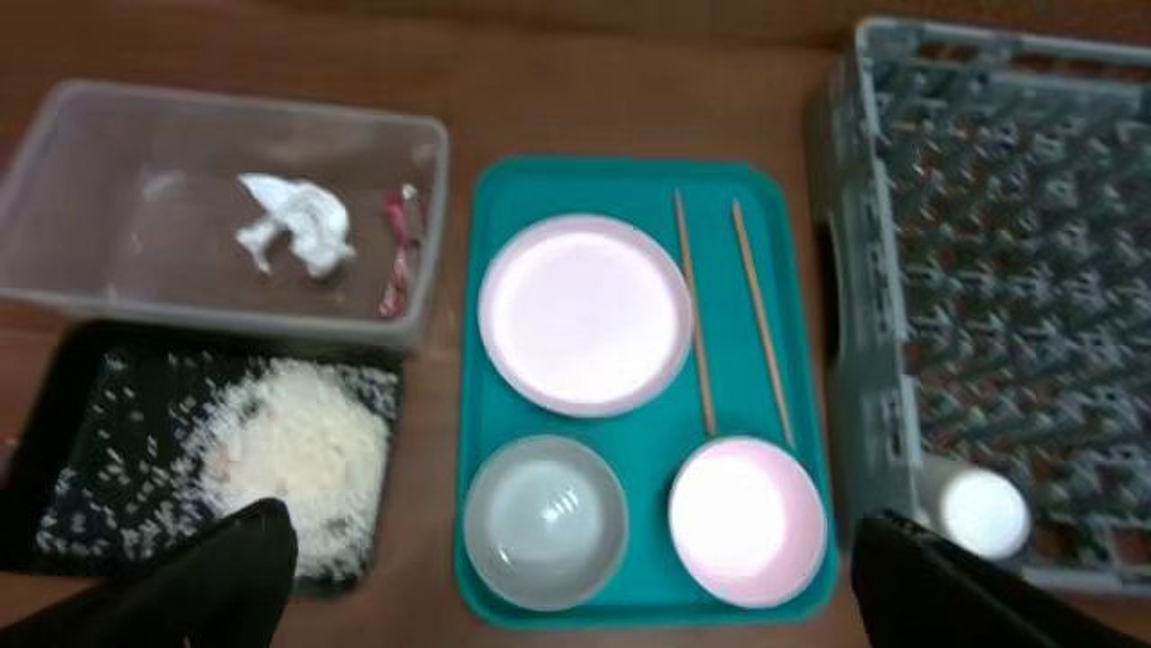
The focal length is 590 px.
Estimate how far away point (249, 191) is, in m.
0.545
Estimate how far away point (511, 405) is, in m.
0.499
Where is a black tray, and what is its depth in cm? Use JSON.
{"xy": [62, 441], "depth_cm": 45.5}
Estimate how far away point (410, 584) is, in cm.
45.0
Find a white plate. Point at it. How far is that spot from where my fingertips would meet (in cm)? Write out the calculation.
Where the fingertips would meet: pixel (571, 532), depth ≈ 9.5 cm
White plate: pixel (585, 299), depth ≈ 53.2 cm
Ahead = object depth - fingertip depth = 53.2 - 9.5 = 43.7 cm
Right of the fingertips ≈ 0.8 cm
Down from the fingertips ≈ -5.8 cm
Total distance = √(ahead² + right² + down²) = √(43.7² + 0.8² + (-5.8)²) = 44.1 cm
